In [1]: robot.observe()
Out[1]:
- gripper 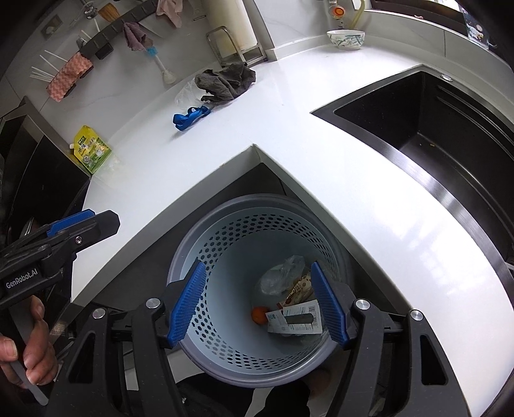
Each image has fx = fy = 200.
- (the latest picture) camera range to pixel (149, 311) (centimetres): 7
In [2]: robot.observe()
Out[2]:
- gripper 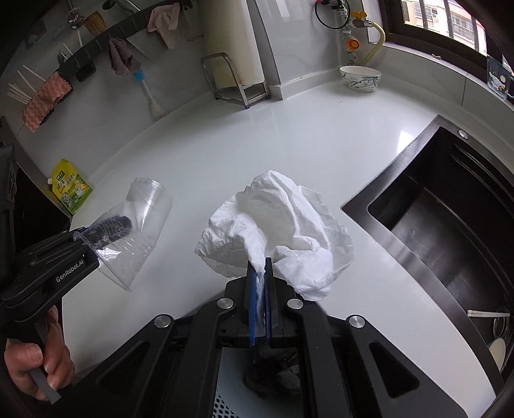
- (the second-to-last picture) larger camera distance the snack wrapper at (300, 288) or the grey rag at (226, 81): snack wrapper
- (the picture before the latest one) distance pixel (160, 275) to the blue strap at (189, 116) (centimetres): 32
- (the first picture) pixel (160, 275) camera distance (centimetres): 35
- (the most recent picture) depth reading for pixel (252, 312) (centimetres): 8
